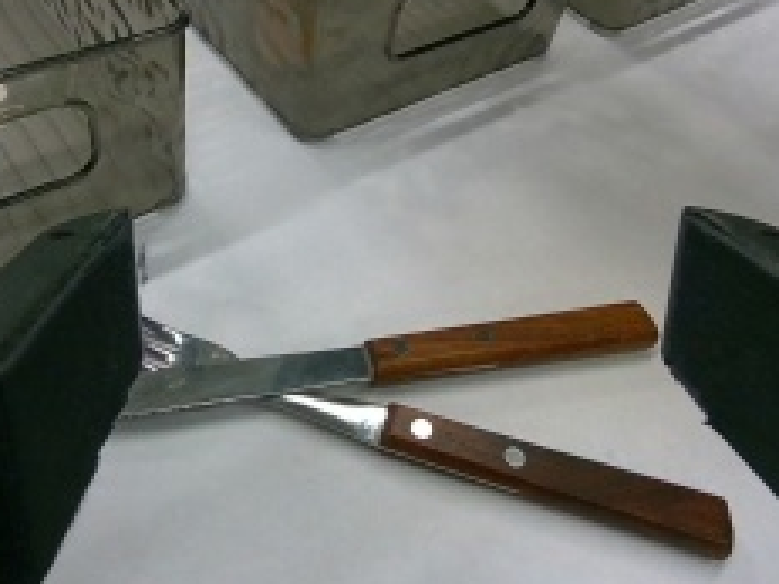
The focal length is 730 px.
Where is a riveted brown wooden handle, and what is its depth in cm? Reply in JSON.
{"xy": [591, 491], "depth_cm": 19.6}
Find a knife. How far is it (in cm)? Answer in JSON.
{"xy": [598, 329], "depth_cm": 23.5}
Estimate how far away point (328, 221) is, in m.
0.267
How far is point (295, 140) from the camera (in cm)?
29.5
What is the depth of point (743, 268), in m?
0.083
